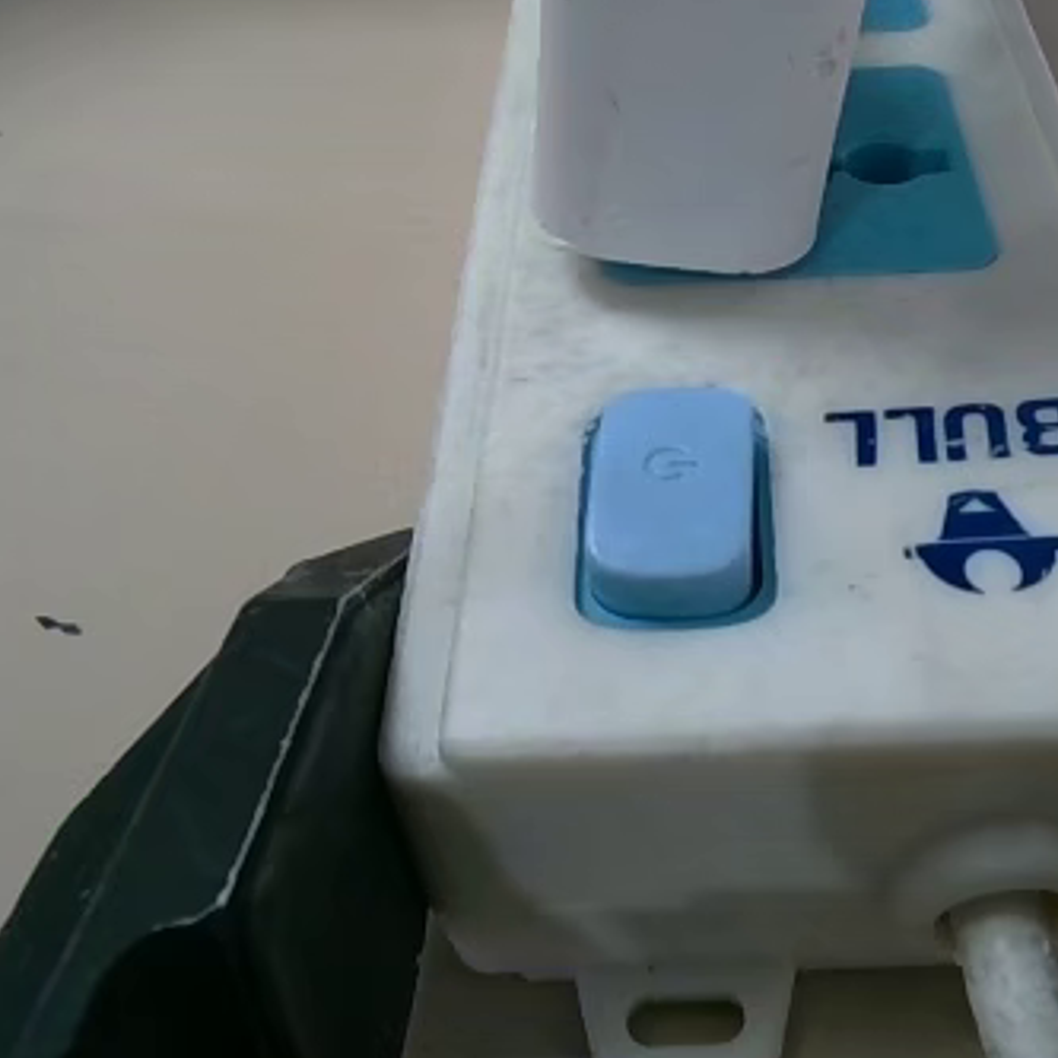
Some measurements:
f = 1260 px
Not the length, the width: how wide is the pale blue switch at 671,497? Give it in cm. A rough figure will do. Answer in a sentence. The real width of the pale blue switch at 671,497 is roughly 1 centimetre.
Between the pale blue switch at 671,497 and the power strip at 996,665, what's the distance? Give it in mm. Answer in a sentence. As the crow flies, the pale blue switch at 671,497 to the power strip at 996,665 is 22 millimetres.
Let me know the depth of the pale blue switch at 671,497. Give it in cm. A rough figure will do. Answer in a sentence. Relative to the camera, the pale blue switch at 671,497 sits at a depth of 8 centimetres.
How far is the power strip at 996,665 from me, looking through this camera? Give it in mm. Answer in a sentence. In this image, the depth of the power strip at 996,665 is roughly 73 millimetres.
